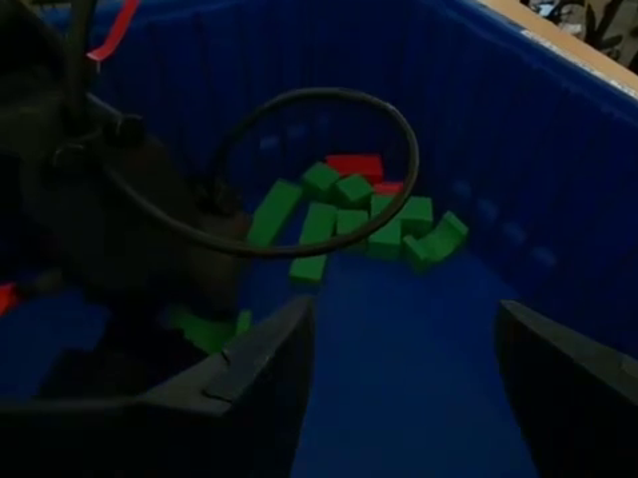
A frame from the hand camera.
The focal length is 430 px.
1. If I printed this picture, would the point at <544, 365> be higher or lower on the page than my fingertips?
Lower.
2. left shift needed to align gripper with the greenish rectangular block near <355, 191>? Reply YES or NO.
YES.
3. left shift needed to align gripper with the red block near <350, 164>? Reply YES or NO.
YES.
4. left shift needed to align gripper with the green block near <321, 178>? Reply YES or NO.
YES.
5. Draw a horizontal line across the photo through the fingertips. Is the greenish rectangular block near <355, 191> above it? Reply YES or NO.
YES.
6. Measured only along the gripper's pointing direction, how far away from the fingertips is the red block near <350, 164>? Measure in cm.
Roughly 37.1 centimeters.
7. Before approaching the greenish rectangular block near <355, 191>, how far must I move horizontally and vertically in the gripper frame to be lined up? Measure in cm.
Left 1.7 centimeters, then down 4.9 centimeters.
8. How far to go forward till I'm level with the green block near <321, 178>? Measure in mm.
Roughly 337 millimeters.
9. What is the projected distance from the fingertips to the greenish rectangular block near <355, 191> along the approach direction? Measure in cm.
Roughly 32.8 centimeters.
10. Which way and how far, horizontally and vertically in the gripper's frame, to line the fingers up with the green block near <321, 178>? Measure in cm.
Left 5.2 centimeters, then down 3.7 centimeters.
